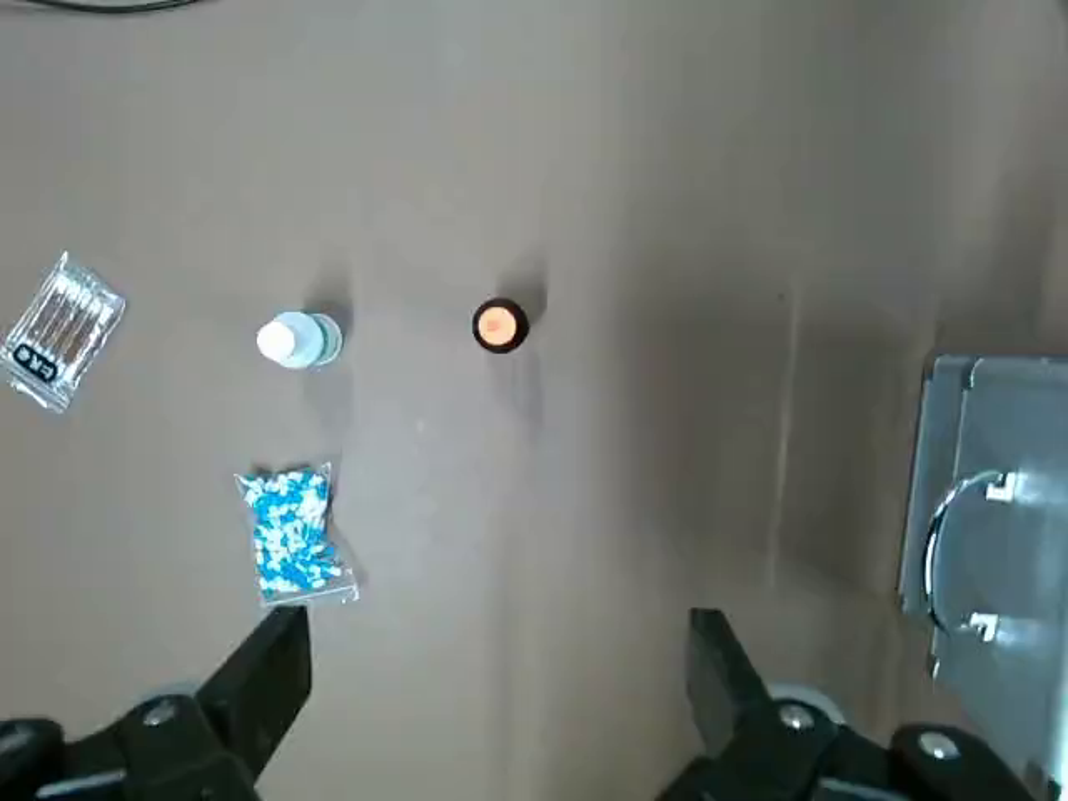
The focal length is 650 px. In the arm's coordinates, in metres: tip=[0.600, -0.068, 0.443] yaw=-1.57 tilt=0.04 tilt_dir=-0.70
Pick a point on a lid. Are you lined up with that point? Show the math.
Lid: at (985, 534)
Where the gripper would land: (524, 417)
Error right in the image ≈ 0.313 m
Error up in the image ≈ -0.064 m
Image right, in the arm's axes = (cos(yaw), sin(yaw)) = (cos(-1.57), sin(-1.57)) = (0.001, -1.000)
Image up, in the arm's axes = (-sin(yaw), cos(yaw)) = (1.000, 0.001)
Move = error right × image right + error up × image up = 0.313 × (0.001, -1.000) + (-0.064) × (1.000, 0.001) = (-0.064, -0.313) m
Goal = tip + move = (0.600, -0.068) + (-0.064, -0.313) = (0.536, -0.381) m
Distance to move = √((-0.064)² + (-0.313)²) = 0.319 m
Lined up (within 0.02 m)? 0.319 ≥ 0.02, so no
